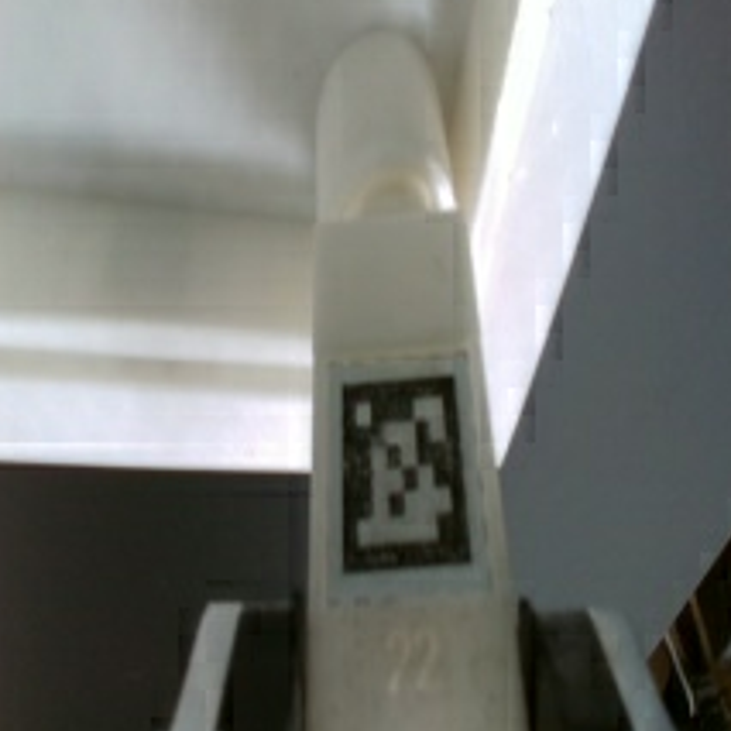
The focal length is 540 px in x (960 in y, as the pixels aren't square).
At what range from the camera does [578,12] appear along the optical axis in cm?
10.1

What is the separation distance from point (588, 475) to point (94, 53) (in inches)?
7.53

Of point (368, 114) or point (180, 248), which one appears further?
point (180, 248)

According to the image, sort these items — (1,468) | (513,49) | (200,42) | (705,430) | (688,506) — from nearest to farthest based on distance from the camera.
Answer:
1. (513,49)
2. (200,42)
3. (1,468)
4. (705,430)
5. (688,506)

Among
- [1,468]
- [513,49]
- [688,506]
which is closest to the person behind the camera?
[513,49]

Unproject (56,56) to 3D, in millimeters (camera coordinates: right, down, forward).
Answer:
(-70, -40, 125)

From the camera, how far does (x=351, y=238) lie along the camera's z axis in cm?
8.7

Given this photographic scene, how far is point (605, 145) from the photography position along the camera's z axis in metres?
0.114

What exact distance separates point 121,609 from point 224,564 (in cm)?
4.8

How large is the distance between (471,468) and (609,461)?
0.542 feet

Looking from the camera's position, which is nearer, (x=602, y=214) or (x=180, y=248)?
(x=180, y=248)

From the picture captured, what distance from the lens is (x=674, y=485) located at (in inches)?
9.01

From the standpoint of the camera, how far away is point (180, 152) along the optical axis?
0.452 feet

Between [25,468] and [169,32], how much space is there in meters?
0.117

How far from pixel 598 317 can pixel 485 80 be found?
0.284ft

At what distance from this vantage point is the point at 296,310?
0.447 ft

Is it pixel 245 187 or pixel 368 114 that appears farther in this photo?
pixel 245 187

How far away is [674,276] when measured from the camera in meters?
0.175

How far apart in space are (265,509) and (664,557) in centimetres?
18.6

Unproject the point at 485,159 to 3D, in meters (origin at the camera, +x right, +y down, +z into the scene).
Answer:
(0.026, -0.025, 0.115)

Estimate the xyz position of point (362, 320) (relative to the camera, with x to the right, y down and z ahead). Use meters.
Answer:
(-0.001, -0.004, 0.083)

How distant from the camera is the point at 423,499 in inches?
2.91

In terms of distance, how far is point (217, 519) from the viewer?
0.705ft
